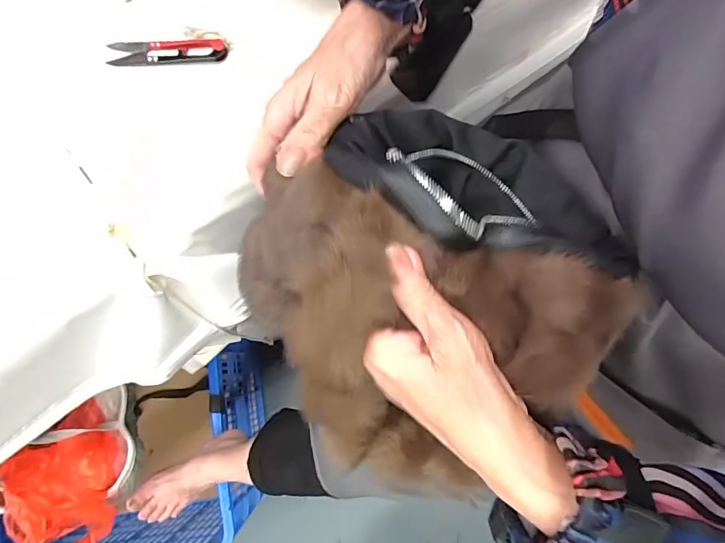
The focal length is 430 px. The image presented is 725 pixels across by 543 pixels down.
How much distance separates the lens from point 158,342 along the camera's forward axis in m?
0.424

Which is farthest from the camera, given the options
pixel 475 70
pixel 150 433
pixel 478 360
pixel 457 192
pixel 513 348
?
pixel 150 433

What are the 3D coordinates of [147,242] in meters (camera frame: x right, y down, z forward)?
(-0.180, -0.025, 0.362)

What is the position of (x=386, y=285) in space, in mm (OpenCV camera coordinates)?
(12, 7, 216)

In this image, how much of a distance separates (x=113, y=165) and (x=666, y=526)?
438mm

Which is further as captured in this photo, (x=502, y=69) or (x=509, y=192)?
(x=502, y=69)

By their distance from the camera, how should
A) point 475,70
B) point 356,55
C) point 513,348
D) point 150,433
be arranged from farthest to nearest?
point 150,433 > point 475,70 > point 356,55 > point 513,348

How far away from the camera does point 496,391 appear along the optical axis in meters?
0.195

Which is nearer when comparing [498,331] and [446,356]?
[446,356]

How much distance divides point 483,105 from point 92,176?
432 millimetres

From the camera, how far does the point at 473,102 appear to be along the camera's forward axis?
0.525m

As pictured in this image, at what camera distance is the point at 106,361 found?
416mm

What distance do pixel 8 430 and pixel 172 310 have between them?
8.73 inches

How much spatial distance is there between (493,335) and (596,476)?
0.072 meters

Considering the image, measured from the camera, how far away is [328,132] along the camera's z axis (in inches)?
9.48

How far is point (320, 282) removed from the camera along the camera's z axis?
219mm

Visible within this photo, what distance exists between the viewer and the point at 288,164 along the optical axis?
0.750 feet

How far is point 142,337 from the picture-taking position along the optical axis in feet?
1.340

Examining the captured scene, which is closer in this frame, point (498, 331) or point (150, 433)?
point (498, 331)

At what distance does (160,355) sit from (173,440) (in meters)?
0.771

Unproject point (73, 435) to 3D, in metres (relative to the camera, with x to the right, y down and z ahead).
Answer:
(-0.384, 0.218, 0.576)

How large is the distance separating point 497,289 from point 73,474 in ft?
2.108

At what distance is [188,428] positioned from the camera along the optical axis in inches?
43.04
